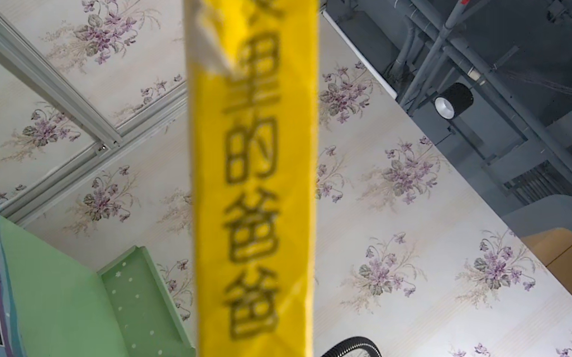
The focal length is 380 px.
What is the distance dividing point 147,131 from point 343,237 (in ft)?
1.537

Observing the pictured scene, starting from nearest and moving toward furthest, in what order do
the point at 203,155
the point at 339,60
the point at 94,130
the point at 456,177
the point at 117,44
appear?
the point at 203,155 → the point at 117,44 → the point at 94,130 → the point at 456,177 → the point at 339,60

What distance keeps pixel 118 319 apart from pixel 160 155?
1.226 feet

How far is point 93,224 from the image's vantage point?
764 millimetres

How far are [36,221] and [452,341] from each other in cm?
86.8

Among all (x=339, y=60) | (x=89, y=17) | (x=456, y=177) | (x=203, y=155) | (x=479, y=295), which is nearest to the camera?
(x=203, y=155)

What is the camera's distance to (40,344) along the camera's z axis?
334mm

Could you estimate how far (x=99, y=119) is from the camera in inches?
26.87

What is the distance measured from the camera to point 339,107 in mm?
846

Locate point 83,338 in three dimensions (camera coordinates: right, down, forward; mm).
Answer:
(-238, 176, 412)

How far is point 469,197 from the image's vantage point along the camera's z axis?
793 mm

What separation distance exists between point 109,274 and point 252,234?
1.958 feet

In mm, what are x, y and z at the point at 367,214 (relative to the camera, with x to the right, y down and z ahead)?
(161, 70, 783)

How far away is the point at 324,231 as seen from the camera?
77.2 centimetres

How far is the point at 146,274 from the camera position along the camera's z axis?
547mm

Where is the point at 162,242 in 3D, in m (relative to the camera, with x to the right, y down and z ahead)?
(-0.260, 0.126, 0.756)

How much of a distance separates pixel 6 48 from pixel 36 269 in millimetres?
270

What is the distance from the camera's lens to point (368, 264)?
0.755 meters

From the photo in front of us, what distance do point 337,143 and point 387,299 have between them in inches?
12.28

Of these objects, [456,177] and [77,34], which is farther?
[456,177]

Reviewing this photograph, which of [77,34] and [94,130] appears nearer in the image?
[77,34]

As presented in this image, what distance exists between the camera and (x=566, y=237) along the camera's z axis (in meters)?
2.138

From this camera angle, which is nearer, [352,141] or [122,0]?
[122,0]
